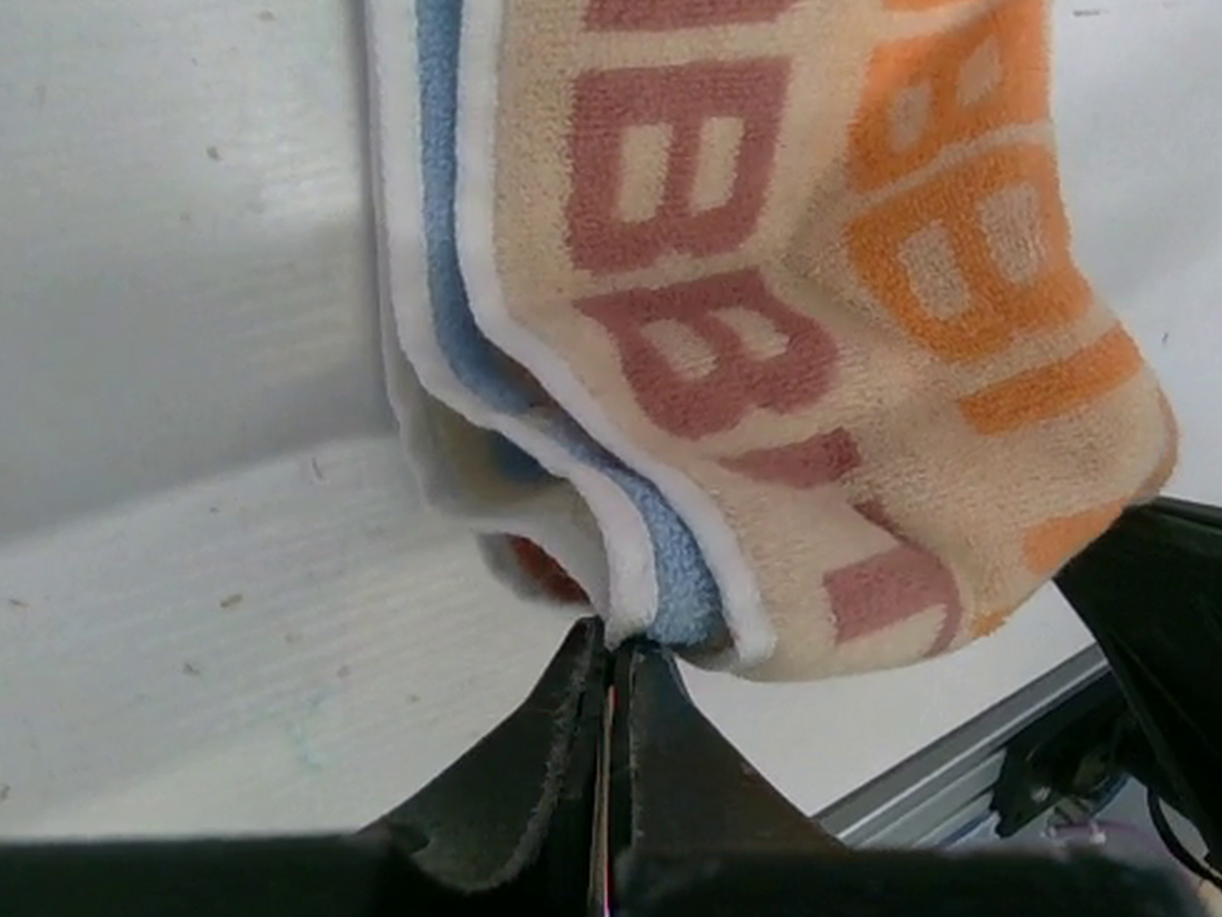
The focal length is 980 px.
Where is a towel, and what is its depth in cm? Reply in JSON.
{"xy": [778, 263], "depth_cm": 19.1}
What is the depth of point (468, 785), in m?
0.08
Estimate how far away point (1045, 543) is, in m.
0.17
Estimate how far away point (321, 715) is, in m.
0.20
